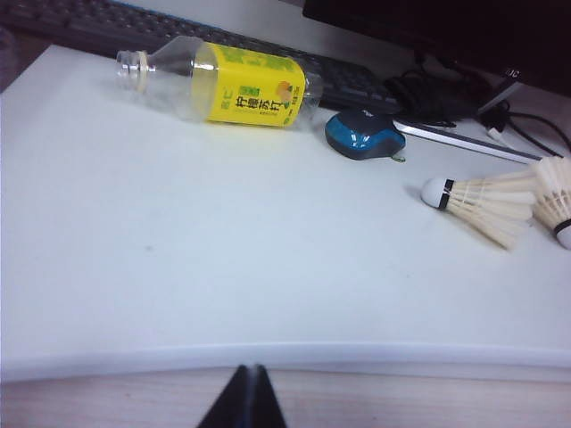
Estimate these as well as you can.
sideways alignment to the shuttlecock located at (494, 204) (cm) = right by 17.2
Hand cam up/down from the gripper's centerline for the keyboard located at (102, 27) = up
end effector tip to the blue mouse distance (cm) = 31.5
the keyboard sideways correction (cm) = left by 18.2
gripper approach distance the keyboard (cm) = 37.2
